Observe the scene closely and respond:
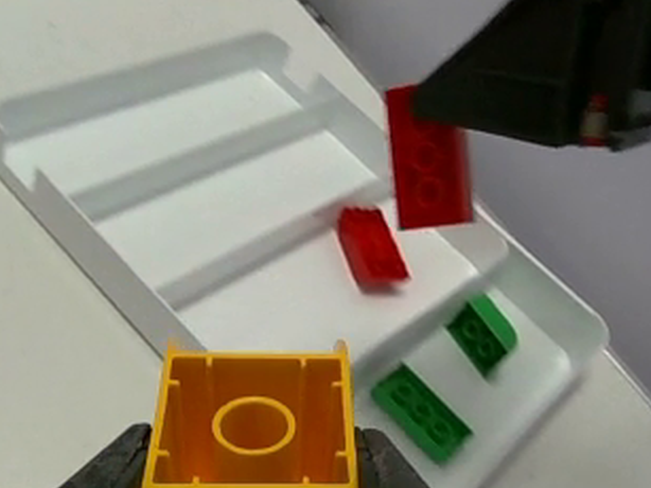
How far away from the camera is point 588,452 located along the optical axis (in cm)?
56.1

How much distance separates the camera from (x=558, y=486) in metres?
0.529

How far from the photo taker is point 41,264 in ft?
1.596

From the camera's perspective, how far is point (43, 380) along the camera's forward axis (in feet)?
1.428

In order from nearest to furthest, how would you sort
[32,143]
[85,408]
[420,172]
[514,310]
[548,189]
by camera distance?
1. [420,172]
2. [85,408]
3. [32,143]
4. [514,310]
5. [548,189]

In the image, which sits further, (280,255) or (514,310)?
(514,310)

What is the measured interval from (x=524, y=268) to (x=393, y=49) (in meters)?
0.295

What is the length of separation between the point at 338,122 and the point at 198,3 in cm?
17.4

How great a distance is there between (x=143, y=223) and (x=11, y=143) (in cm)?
10.0

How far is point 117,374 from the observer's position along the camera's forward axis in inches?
17.96

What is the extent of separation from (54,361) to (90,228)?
0.261 feet

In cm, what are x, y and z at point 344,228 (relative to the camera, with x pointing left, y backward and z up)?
(-1.3, -59.2, 1.0)

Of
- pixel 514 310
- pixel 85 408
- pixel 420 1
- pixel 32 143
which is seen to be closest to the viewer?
pixel 85 408

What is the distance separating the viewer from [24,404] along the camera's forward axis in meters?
0.421

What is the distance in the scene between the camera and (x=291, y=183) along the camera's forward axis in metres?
0.621

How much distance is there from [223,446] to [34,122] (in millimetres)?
466

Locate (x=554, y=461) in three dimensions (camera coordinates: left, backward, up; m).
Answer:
(-0.152, -0.544, -0.144)

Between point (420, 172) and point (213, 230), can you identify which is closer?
point (420, 172)

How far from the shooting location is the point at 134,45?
665mm

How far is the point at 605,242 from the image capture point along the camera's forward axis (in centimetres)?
68.9

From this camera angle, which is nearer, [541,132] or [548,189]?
[541,132]

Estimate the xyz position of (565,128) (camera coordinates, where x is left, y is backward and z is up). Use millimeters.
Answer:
(-92, -333, 43)

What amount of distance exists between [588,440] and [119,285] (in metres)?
0.333
